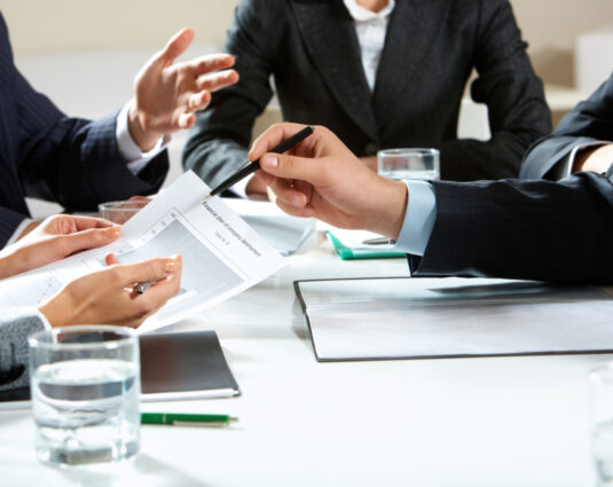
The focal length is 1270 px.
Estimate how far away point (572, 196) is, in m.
1.31
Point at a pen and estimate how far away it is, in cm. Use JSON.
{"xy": [257, 163], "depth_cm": 124.8}
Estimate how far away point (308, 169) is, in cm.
122.1
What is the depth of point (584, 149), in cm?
156.6
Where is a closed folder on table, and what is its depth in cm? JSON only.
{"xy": [360, 245], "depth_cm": 147.5}
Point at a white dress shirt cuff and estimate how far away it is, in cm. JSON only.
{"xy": [417, 218], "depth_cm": 126.8}
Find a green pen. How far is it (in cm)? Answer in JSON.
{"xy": [187, 419], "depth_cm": 96.3}
